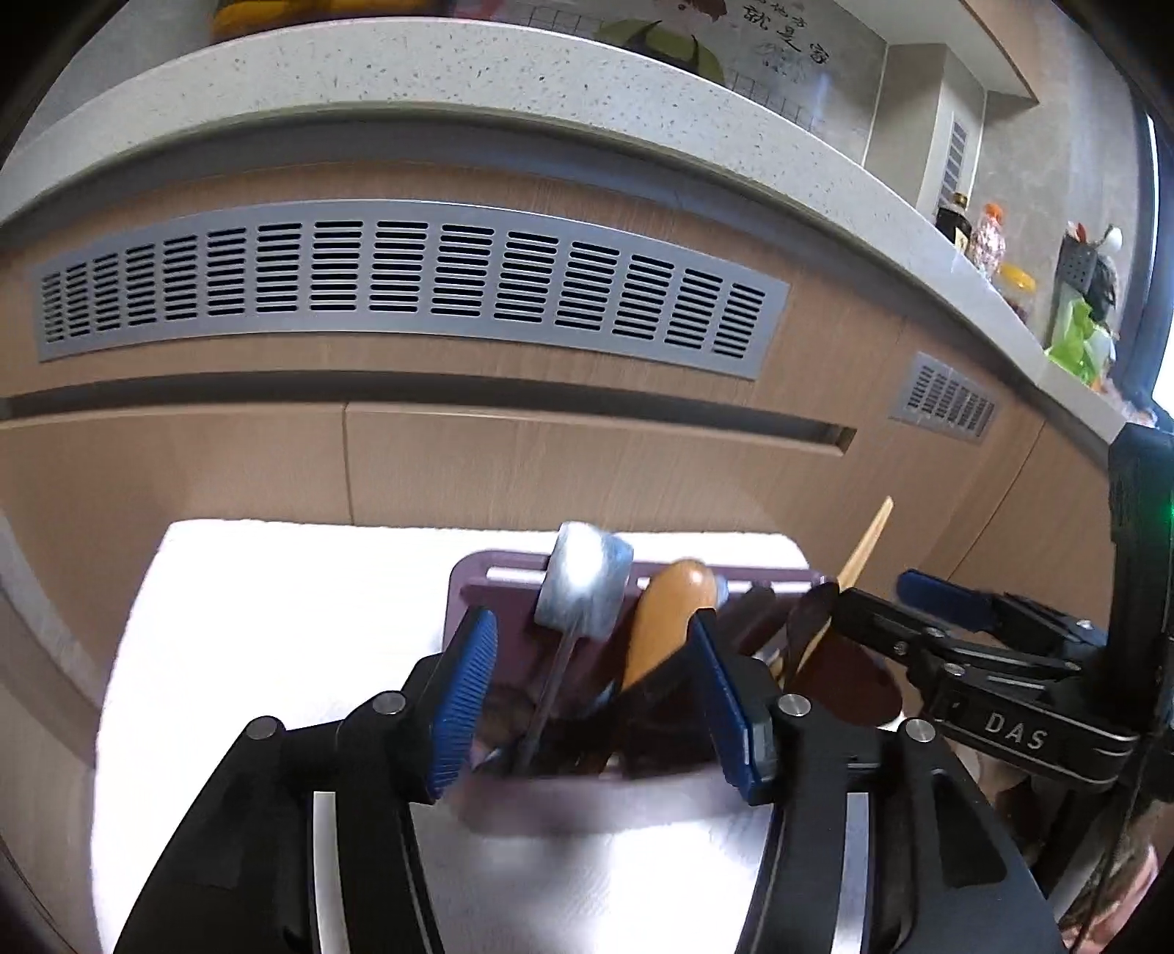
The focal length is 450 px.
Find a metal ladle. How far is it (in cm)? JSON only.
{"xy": [584, 586], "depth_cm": 16.7}
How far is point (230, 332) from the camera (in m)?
0.197
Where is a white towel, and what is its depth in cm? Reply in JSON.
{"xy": [279, 625], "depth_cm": 21.6}
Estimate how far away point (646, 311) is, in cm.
26.8
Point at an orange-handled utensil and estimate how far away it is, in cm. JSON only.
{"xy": [664, 625], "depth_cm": 16.4}
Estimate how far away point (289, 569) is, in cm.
25.1
